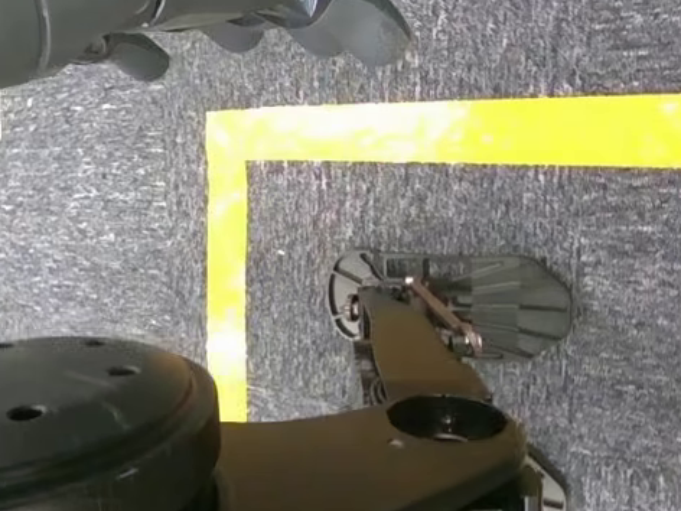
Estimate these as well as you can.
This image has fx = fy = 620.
Which is nearer to us in this shot, point (x=462, y=491) or point (x=544, y=68)?
point (x=462, y=491)
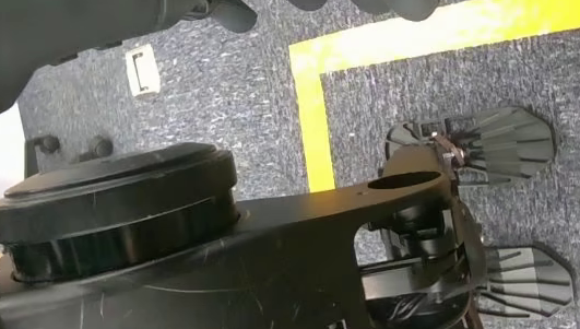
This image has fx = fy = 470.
Which is nearer to us in this shot, point (x=280, y=297) or point (x=228, y=47)?
point (x=280, y=297)
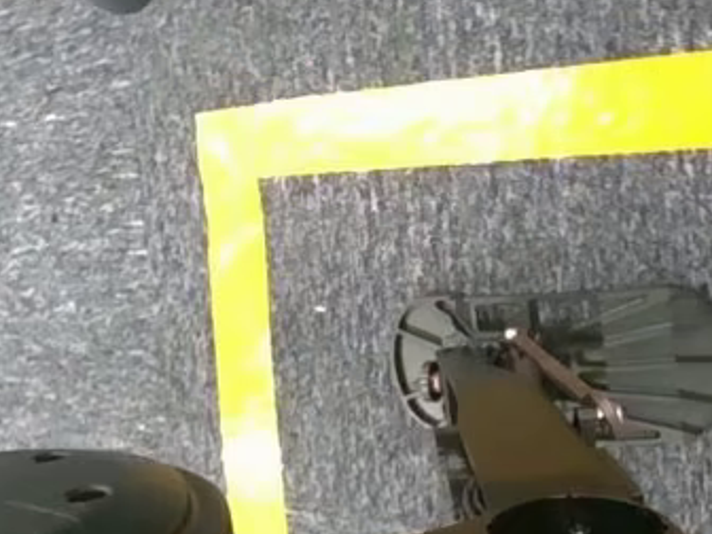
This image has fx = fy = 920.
Which is nearer to us in this shot, point (x=672, y=244) or point (x=312, y=179)?
point (x=672, y=244)
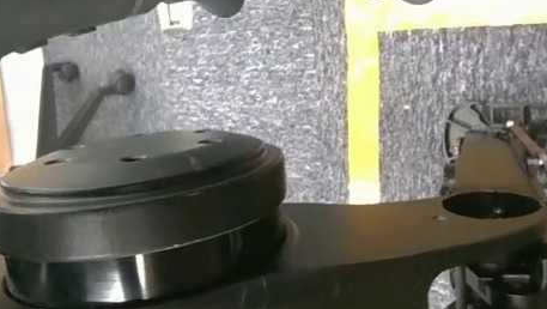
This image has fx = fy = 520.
Which is nearer to us in this shot, point (x=208, y=80) or point (x=540, y=273)?
point (x=540, y=273)
